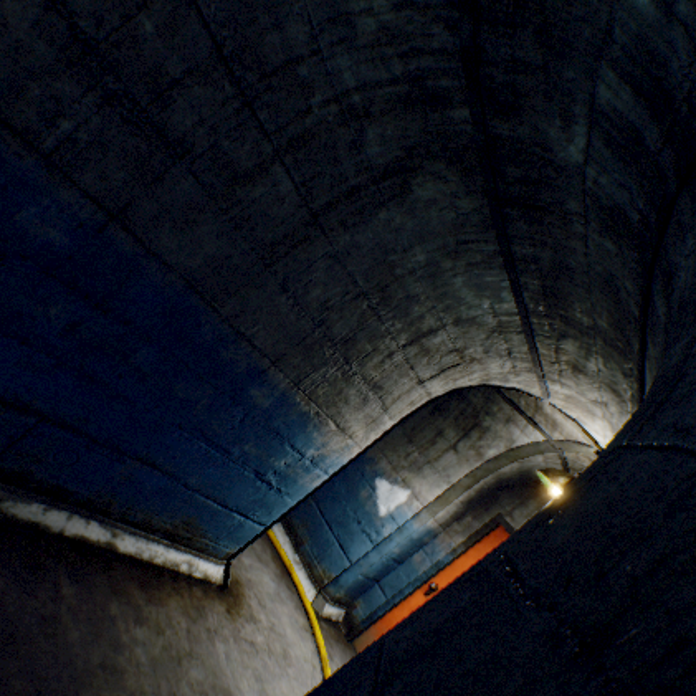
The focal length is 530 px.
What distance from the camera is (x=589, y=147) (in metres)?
1.98

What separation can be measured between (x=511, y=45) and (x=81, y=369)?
2.19 m

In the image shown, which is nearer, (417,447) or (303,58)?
(303,58)

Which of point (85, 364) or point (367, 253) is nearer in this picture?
point (85, 364)

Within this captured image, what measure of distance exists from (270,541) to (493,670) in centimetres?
547

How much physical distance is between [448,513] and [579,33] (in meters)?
4.95

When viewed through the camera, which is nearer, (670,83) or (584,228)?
(670,83)

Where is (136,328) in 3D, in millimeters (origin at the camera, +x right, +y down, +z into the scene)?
(-1010, -91, 2451)

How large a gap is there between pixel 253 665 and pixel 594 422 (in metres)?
3.09

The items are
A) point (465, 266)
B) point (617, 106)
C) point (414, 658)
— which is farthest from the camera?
point (465, 266)

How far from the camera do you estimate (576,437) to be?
469 centimetres

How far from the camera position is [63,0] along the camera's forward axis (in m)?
1.41

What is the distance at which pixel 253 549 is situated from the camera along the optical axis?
5273mm

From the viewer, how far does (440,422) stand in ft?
19.8

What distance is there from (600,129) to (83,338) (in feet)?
7.17

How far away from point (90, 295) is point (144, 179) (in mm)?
559

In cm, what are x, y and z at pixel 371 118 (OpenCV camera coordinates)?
(9, -96, 227)

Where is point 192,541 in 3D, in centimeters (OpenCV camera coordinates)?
(-115, 142, 374)

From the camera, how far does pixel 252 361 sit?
3.01m

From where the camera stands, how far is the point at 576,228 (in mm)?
2416

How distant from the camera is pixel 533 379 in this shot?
4021mm

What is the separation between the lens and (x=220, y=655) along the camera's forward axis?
3479 millimetres

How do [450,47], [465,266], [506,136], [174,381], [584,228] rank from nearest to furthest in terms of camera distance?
[450,47], [506,136], [584,228], [174,381], [465,266]
